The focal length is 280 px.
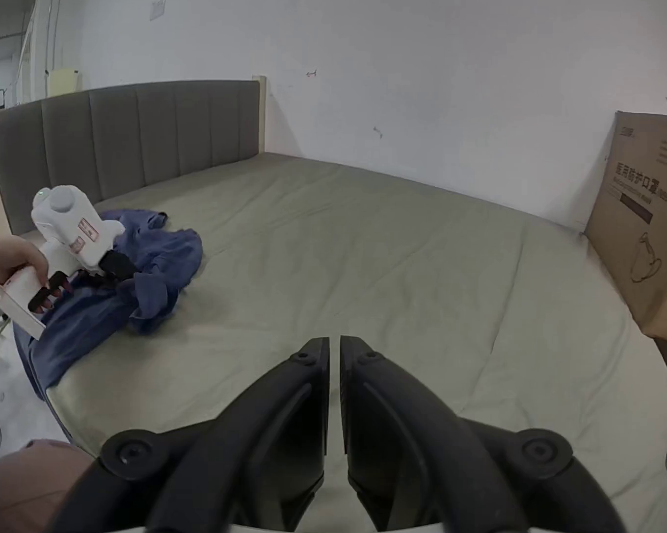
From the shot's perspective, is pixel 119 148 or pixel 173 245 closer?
pixel 173 245

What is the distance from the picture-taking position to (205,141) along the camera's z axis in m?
0.951

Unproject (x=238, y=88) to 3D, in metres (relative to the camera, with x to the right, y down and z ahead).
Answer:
(-0.413, -0.751, 0.980)

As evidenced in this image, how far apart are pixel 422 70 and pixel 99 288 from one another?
114.1 centimetres

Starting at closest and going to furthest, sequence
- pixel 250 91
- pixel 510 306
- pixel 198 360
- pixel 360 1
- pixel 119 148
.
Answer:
pixel 198 360 < pixel 510 306 < pixel 119 148 < pixel 360 1 < pixel 250 91

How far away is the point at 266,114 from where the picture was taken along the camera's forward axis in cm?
119.9

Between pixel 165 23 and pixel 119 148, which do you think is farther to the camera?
pixel 165 23

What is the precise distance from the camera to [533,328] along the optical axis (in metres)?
0.395

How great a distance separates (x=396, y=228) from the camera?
2.180 ft

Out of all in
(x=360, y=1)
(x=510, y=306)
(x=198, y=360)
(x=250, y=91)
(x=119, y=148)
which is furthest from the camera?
(x=250, y=91)

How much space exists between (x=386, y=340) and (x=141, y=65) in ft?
8.135

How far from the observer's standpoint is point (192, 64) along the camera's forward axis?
1.234m

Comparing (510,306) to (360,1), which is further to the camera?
(360,1)

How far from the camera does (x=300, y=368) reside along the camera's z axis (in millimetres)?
89

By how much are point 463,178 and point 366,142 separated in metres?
0.422

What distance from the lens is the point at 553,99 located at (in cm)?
65.1

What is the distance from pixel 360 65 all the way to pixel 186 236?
92.9 cm

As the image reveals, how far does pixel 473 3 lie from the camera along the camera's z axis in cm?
59.2

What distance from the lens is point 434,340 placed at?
0.377m

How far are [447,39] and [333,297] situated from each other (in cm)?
98.7

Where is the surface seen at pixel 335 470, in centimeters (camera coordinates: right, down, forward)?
(0.2, 19.5, 22.2)

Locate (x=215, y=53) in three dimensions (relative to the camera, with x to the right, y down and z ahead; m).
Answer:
(-0.669, -1.154, 1.137)

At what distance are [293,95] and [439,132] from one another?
0.671 metres
